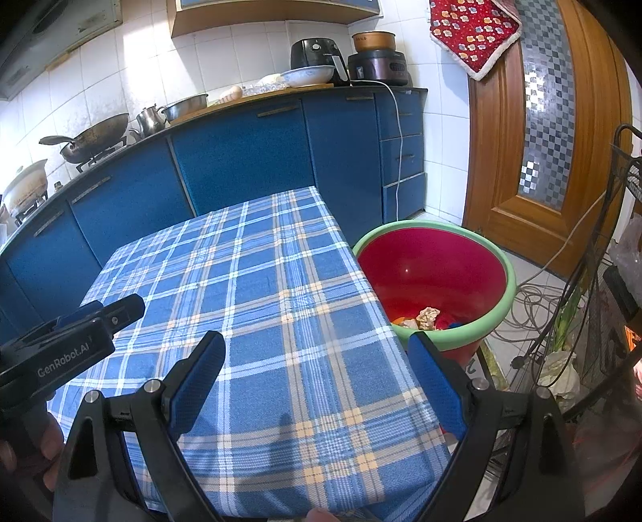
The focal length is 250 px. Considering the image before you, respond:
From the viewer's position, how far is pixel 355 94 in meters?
0.82

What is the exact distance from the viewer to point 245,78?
954mm

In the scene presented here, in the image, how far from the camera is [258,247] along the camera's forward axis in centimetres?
36.5

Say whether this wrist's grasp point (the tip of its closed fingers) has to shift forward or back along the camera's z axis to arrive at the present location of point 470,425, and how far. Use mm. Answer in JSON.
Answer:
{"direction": "back", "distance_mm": 78}

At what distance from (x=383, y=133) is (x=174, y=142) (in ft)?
2.88

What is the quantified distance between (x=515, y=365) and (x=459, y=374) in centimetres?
85.1

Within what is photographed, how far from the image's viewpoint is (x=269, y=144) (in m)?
0.74

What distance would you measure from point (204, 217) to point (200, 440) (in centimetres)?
47.3

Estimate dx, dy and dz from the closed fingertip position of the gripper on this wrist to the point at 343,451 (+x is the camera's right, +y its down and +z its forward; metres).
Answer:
(0.017, 0.094, 0.007)

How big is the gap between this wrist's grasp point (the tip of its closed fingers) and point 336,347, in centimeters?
8.8

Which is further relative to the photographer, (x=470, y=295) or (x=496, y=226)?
(x=496, y=226)

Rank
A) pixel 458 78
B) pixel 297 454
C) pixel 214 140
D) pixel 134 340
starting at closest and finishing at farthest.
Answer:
pixel 297 454
pixel 134 340
pixel 214 140
pixel 458 78

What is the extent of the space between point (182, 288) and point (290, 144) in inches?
25.95

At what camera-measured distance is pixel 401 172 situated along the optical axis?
1.18m

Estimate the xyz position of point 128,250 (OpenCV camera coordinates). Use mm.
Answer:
(-474, -37, 480)

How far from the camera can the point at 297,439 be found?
148mm

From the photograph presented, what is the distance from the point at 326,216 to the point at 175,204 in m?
0.53

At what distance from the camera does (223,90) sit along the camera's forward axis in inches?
36.76

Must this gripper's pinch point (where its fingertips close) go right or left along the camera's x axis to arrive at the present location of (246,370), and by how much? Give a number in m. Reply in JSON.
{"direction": "left", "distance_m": 0.066}

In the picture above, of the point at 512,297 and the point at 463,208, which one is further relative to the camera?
the point at 463,208

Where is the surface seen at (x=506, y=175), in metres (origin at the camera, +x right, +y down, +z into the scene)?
(0.878, -0.420, 0.844)

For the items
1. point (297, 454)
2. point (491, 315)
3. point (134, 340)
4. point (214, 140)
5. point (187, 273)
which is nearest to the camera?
point (297, 454)

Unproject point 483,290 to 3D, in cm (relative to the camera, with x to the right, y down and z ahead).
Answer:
(27.8, 4.3, 34.6)

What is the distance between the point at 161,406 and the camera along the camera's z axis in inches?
2.36

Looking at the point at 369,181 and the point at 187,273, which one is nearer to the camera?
the point at 187,273

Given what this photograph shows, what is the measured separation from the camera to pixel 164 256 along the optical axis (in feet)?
1.35

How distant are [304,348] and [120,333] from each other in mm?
278
